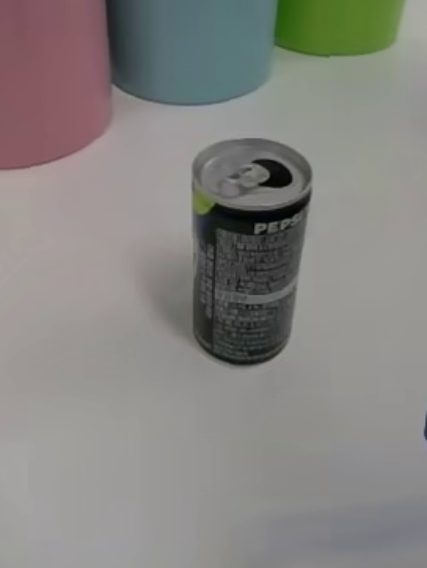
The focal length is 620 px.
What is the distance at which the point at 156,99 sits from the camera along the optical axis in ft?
1.667

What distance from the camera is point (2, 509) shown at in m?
0.262

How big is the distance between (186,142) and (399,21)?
27.7 centimetres

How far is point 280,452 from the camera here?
282 mm

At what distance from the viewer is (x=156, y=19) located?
1.501 feet

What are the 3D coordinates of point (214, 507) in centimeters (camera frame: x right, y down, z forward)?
(0.0, 9.3, 26.4)

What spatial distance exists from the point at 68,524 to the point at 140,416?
2.25 inches

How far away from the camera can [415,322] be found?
0.338 meters

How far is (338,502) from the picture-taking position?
26.6 cm

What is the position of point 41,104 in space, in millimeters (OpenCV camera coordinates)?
(-118, -123, 413)

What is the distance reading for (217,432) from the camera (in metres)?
0.289

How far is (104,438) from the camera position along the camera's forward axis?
28.6cm

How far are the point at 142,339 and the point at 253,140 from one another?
120 mm

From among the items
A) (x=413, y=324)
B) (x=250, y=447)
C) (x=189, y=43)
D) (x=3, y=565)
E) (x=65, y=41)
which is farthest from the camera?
(x=189, y=43)

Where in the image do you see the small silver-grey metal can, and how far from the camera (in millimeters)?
(251,253), 264 millimeters

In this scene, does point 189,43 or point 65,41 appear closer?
point 65,41

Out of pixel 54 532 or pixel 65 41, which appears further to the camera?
pixel 65 41

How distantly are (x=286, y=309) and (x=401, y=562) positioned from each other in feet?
0.380
